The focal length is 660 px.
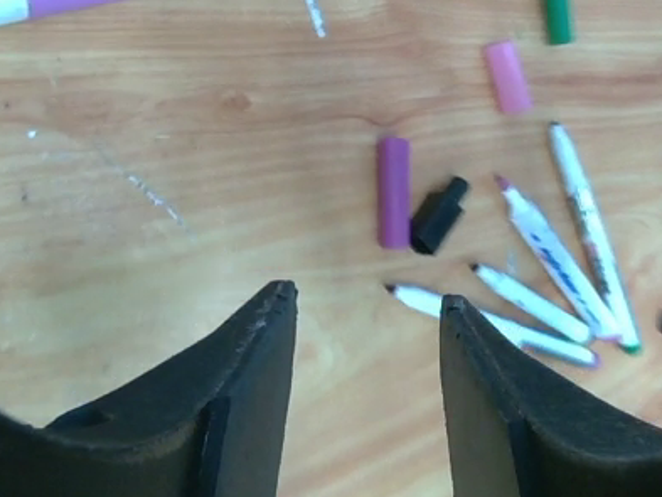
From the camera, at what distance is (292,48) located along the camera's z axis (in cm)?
22.9

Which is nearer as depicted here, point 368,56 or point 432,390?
point 368,56

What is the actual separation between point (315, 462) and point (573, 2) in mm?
240

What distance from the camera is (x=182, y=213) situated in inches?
8.34

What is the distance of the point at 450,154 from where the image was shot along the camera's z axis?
0.884ft

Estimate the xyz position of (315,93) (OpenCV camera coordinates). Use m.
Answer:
(-0.005, -0.056, 0.235)

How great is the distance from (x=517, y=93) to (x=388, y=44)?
65 mm

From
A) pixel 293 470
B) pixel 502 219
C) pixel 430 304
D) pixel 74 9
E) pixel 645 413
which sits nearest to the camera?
pixel 74 9

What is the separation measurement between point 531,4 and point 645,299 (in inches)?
6.69

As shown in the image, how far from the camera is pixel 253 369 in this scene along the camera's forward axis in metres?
0.100

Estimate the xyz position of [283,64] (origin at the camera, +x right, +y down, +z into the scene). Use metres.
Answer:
(-0.016, -0.064, 0.228)

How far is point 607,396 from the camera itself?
0.334m

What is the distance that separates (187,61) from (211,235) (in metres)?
0.056

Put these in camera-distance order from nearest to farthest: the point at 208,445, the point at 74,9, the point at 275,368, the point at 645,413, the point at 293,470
1. the point at 208,445
2. the point at 275,368
3. the point at 74,9
4. the point at 293,470
5. the point at 645,413

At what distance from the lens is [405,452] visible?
0.265 m

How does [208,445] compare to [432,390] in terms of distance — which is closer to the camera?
[208,445]

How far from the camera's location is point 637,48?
1.099ft

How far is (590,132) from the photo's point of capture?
317 mm

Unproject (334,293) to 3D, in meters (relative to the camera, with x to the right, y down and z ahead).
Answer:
(0.002, 0.017, 0.243)

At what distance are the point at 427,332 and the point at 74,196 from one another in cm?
14.3

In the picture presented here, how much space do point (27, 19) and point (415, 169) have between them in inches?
5.66

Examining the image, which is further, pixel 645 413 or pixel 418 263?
pixel 645 413

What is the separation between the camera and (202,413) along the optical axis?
8.0 centimetres
